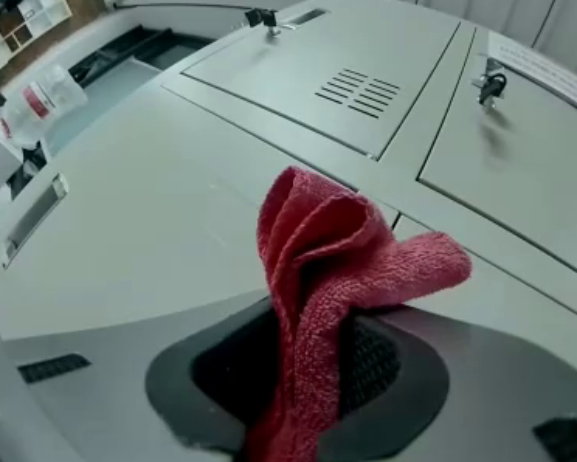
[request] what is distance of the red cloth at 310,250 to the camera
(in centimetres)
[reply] 8.9 centimetres
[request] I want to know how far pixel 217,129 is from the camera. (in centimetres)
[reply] 18.1 centimetres
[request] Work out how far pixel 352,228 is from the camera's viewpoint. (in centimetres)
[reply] 8.6 centimetres
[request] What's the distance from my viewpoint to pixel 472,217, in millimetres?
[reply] 127 millimetres
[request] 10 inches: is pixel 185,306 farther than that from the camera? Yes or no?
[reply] no
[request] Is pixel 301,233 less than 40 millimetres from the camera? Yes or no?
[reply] no
